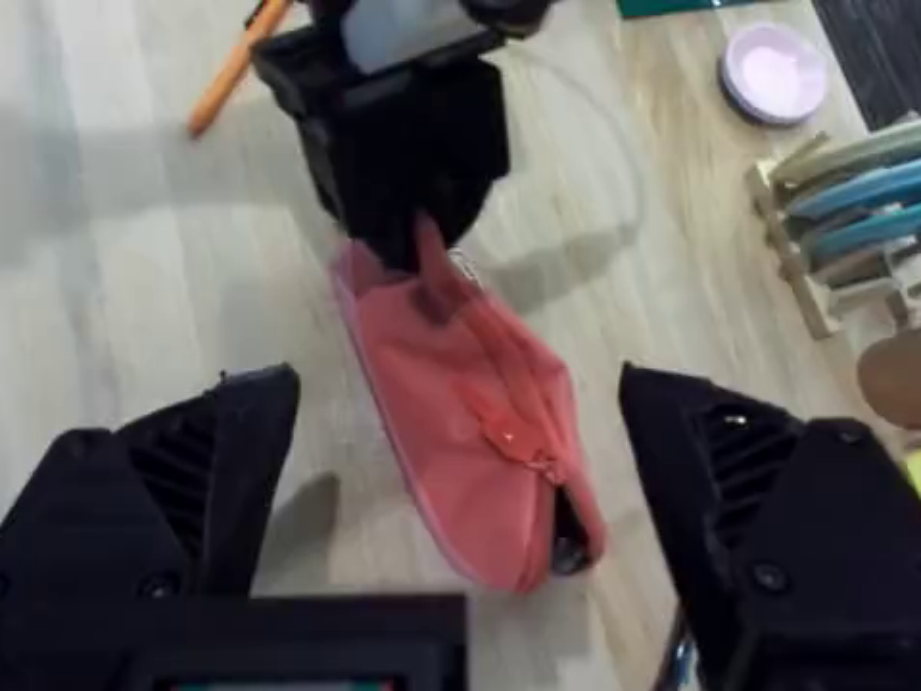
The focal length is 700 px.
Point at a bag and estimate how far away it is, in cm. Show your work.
Location: (471, 382)
Opposite edges: (416, 241), (544, 578)
Apparent span = sqrt((544 - 416)^2 + (578 - 241)^2) = 360 px
Physical span: about 17.7 cm
Distance = focal length * physical span / apparent span = 700 * 17.7 / 360 = 34.4 cm
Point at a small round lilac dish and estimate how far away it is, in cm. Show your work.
Location: (774, 68)
Opposite edges: (725, 50), (821, 98)
Apparent span = sqrt((821 - 725)^2 + (98 - 50)^2) = 107 px
Physical span: about 7.8 cm
Distance = focal length * physical span / apparent span = 700 * 7.8 / 107 = 51.0 cm
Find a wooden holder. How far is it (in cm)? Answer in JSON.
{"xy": [914, 400], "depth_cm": 43.5}
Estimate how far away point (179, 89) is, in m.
0.440
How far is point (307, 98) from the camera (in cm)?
26.0
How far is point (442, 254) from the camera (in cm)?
35.0
